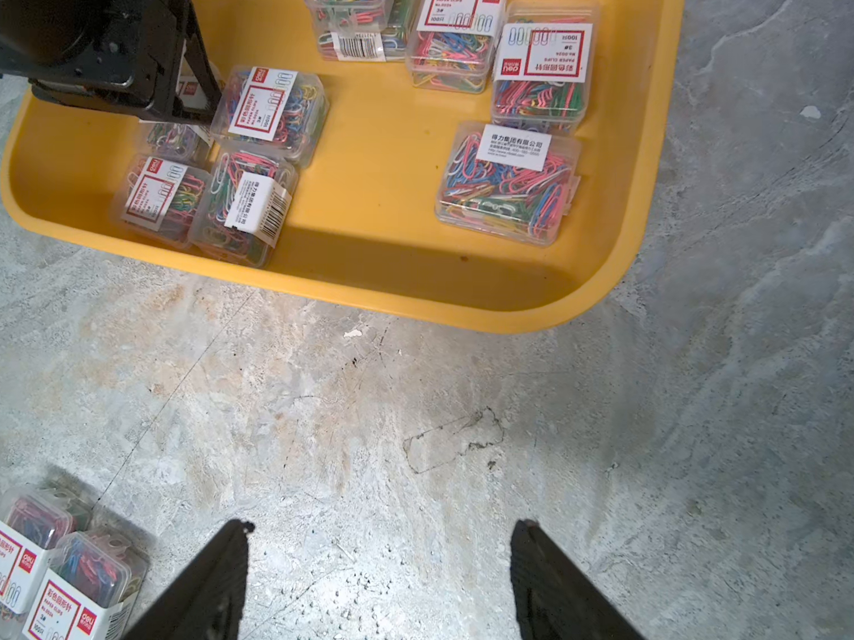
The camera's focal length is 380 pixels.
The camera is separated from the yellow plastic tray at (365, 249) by 10 inches.
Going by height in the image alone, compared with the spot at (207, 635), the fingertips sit higher.
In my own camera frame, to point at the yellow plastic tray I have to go up.
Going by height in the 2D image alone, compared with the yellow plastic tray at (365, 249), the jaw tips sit lower.
